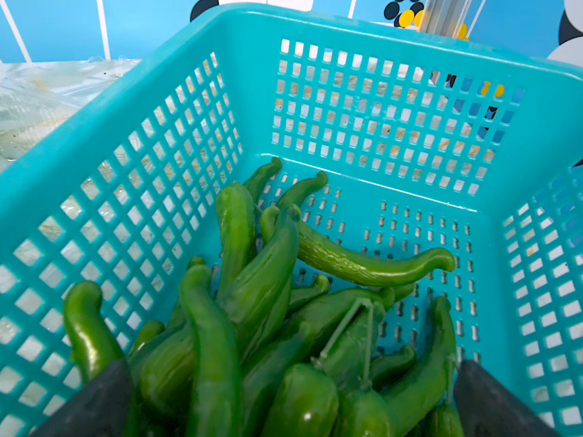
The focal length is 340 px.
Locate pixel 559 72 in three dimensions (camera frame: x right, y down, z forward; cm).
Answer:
(15.8, -8.2, 19.8)

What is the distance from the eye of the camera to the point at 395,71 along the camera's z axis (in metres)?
0.23

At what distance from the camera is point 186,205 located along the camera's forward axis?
0.22 metres

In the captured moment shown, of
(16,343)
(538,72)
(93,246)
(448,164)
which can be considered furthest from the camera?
(448,164)

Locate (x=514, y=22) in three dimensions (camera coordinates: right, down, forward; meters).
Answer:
(0.230, -0.189, 0.339)

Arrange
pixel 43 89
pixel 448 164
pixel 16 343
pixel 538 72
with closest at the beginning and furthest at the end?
pixel 16 343 → pixel 538 72 → pixel 448 164 → pixel 43 89

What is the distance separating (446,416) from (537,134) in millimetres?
172

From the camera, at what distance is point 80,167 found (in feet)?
0.43

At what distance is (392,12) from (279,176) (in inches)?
11.89

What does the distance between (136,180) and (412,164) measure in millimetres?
200

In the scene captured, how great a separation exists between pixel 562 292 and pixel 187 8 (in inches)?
16.36

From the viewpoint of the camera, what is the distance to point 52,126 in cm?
28.3

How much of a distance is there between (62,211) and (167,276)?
7.8cm

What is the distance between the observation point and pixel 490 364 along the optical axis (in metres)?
0.20

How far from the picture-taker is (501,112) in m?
0.22

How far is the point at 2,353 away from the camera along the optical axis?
116 millimetres

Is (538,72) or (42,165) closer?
(42,165)

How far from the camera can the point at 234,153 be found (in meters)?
0.27

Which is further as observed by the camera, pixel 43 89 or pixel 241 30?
pixel 43 89

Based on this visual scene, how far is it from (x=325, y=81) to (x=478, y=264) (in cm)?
16.2

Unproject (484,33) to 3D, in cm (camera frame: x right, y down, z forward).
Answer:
(22.0, -19.8, 37.5)

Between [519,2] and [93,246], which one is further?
[519,2]

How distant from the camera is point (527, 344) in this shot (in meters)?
0.20
